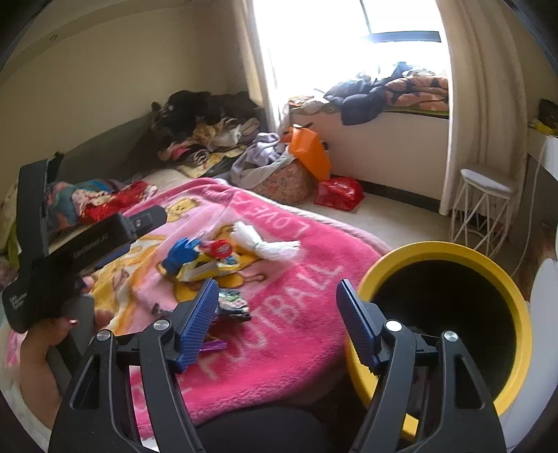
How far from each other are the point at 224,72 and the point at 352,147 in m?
1.977

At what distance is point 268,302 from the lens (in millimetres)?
279

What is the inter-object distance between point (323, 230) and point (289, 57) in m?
2.009

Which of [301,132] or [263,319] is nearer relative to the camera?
[263,319]

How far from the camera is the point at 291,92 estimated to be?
176.2 cm

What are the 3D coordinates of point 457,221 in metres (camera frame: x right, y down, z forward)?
(1.004, -0.043, 0.885)

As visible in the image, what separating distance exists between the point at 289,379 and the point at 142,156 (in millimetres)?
2240

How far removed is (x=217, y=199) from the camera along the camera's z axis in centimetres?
63.4

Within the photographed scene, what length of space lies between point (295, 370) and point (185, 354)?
6.58 inches

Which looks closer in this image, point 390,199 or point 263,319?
point 263,319

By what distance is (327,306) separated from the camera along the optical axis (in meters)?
0.258

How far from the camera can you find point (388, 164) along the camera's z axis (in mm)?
1318

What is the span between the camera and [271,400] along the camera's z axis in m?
0.167

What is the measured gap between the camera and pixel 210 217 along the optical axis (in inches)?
20.30

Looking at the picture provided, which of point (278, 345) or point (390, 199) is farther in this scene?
point (390, 199)

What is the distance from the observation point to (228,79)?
214.2 cm

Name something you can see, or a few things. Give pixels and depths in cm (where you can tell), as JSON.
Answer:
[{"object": "red bag", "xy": [338, 193], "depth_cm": 144.3}, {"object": "laundry basket", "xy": [279, 174], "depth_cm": 146.4}, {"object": "yellow-rimmed black bin", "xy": [450, 314], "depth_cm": 24.7}, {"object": "white wire stool", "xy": [483, 205]}, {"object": "orange bag", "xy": [310, 153], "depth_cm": 145.8}]

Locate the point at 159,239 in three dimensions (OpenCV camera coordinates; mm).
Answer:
(-300, 27, 485)
